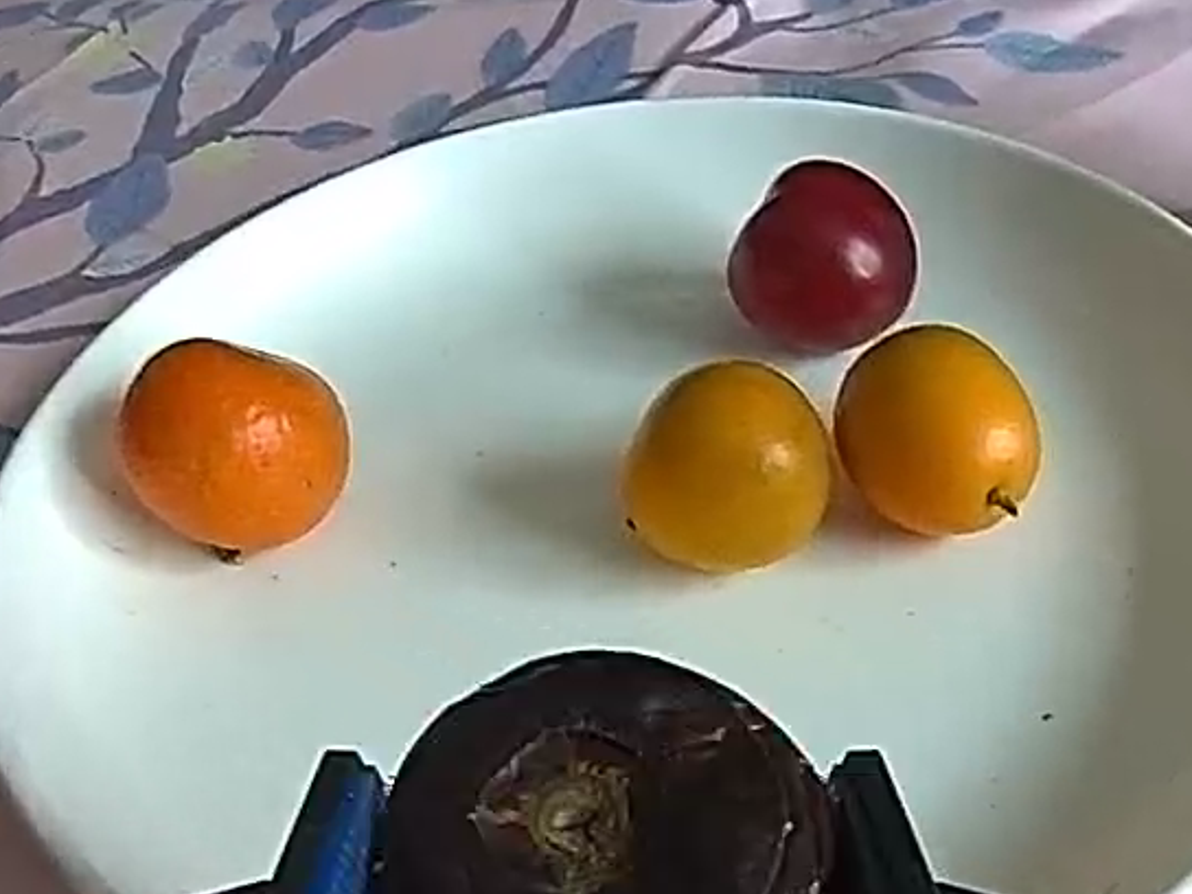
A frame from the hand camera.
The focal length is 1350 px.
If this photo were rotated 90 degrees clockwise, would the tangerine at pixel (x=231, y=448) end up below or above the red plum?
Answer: Above.
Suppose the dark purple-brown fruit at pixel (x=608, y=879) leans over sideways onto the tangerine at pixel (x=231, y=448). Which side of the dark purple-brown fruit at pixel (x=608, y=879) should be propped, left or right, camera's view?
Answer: Left.
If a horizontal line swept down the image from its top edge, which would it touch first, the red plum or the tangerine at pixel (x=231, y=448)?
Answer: The red plum.
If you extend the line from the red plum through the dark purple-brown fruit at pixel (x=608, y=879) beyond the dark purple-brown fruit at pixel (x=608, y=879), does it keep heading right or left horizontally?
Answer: Left.
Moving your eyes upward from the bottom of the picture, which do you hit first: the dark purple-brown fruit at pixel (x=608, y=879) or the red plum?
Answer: The dark purple-brown fruit.
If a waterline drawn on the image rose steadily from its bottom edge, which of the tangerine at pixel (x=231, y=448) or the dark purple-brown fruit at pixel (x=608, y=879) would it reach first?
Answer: The dark purple-brown fruit.
